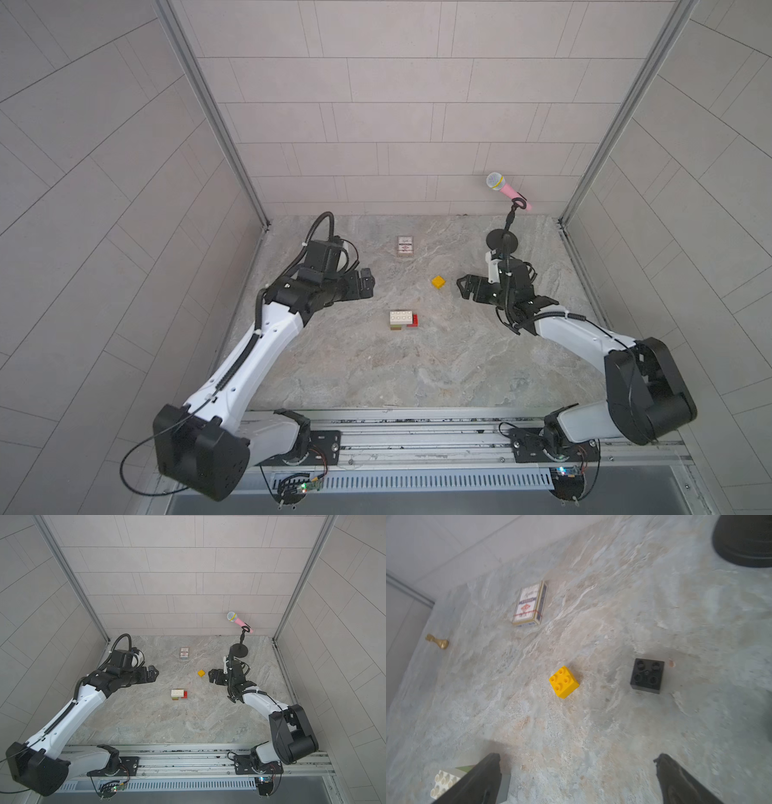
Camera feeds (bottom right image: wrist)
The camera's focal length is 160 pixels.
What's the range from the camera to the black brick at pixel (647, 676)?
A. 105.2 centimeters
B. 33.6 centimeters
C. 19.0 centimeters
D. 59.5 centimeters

C.

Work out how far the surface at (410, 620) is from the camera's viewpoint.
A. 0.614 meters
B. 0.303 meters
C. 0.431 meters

A.

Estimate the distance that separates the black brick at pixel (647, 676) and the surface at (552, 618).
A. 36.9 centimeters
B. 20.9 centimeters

B.

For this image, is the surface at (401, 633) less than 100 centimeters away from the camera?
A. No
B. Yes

B.

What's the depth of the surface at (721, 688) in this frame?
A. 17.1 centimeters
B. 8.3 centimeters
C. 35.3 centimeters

A.

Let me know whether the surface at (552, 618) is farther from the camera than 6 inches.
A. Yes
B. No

A.

